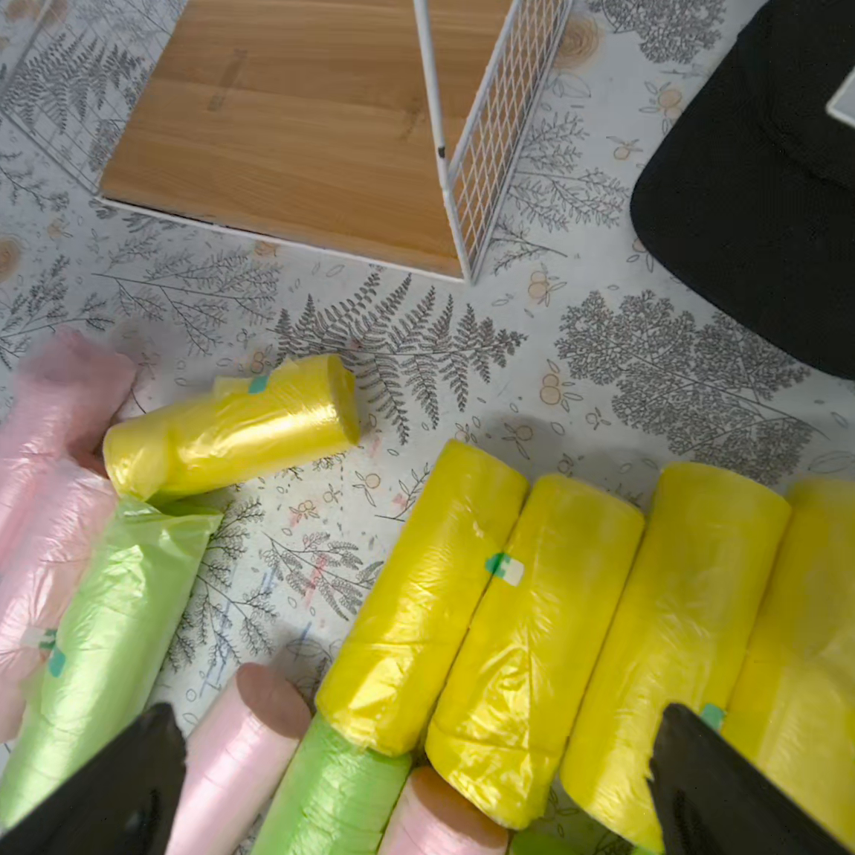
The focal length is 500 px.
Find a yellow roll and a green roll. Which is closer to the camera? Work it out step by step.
Yellow roll: pixel (510, 698), depth ≈ 20.4 cm
Green roll: pixel (94, 682), depth ≈ 24.8 cm
Compare the depths: 20.4 < 24.8
Closer: yellow roll
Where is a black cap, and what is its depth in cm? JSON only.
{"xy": [852, 239], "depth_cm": 23.2}
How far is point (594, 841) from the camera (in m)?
0.226
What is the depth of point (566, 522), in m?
0.214
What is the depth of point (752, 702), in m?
0.187
